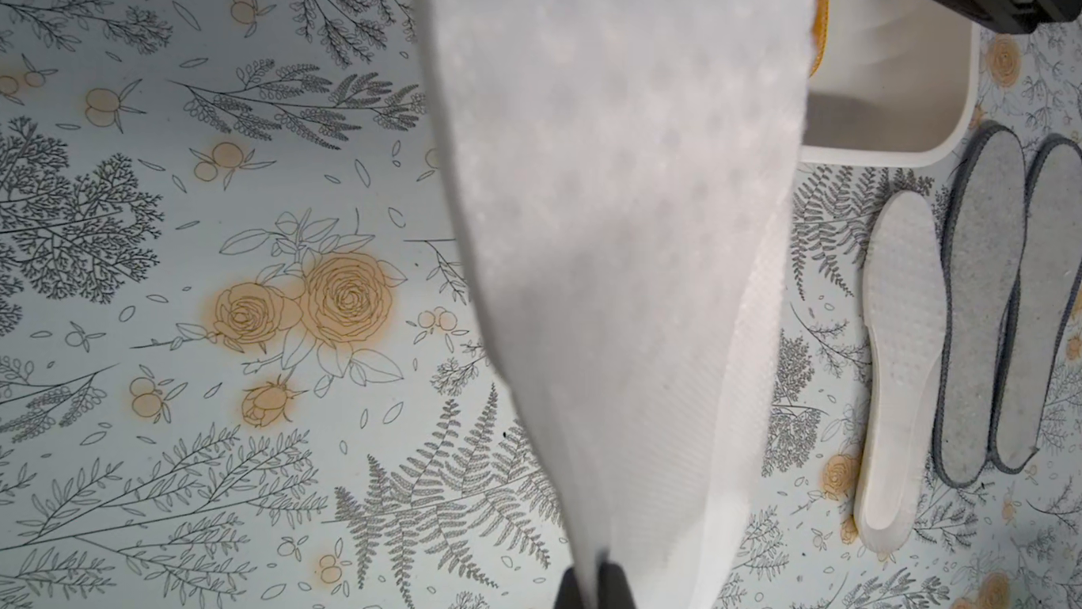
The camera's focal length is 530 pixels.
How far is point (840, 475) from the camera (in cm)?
37.4
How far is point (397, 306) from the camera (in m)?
0.267
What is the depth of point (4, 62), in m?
0.212
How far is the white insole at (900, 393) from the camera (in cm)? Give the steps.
Real size ≈ 24.2 cm
Edge pixels: (895, 548), (907, 191)
Size in the image = √((907 − 895)² + (548 − 191)²) = 357 px
Distance = focal length × real size ÷ size in the image = 530 × 24.2 ÷ 357 = 35.9 cm
